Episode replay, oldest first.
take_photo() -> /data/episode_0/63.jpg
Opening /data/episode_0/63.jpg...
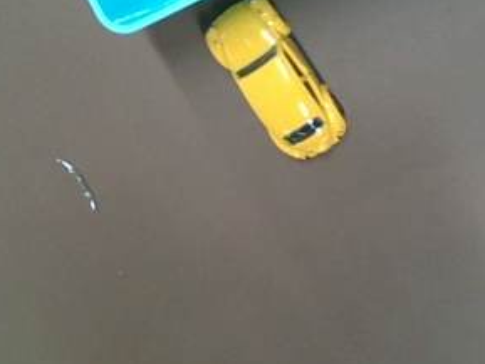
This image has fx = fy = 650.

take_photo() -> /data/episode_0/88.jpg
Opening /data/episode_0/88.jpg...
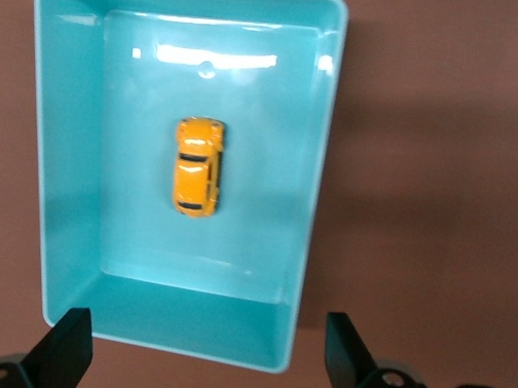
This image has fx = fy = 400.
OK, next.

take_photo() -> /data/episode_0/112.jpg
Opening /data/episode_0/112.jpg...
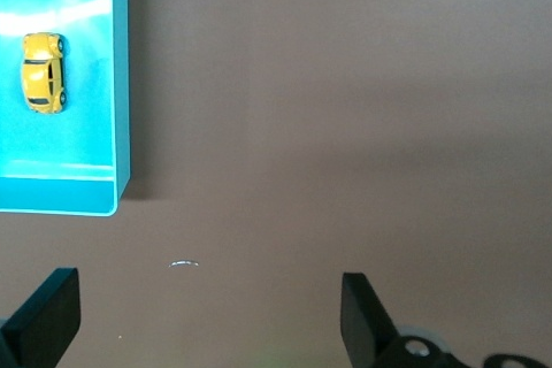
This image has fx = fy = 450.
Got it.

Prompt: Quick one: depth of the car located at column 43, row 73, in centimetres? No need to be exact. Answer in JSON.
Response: {"value_cm": 56}

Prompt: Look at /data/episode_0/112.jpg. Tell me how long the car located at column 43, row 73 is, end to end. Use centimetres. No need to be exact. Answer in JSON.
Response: {"value_cm": 10}

